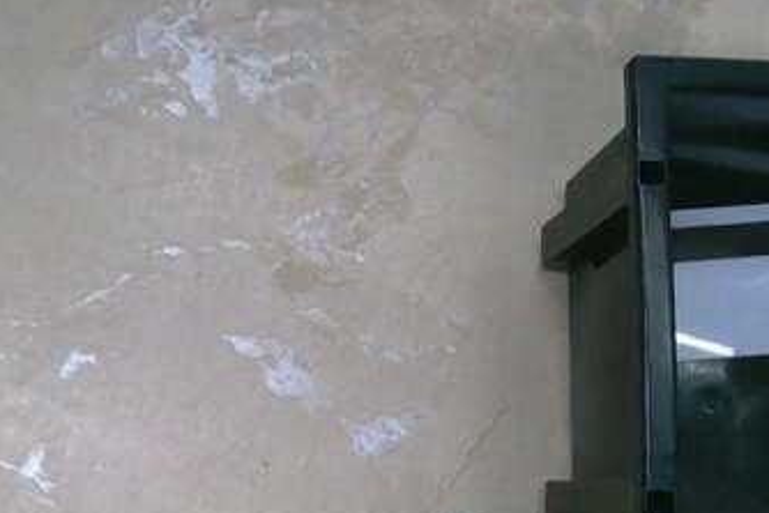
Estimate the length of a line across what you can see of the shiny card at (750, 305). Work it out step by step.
True size ≈ 3.5 cm
Edges: (746, 255), (754, 354)
Size in the image = √((754 - 746)² + (354 - 255)²) = 99 px
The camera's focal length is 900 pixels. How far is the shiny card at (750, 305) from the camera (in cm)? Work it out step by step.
Depth = focal length · true size / size in the image = 900 · 3.5 / 99 = 31.8 cm
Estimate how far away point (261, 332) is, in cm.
31.3
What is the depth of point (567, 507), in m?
0.28
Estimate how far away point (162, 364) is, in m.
0.31
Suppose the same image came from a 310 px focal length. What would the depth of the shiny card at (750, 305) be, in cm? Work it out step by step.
Depth = focal length · true size / size in the image = 310 · 3.5 / 99 = 11.0 cm
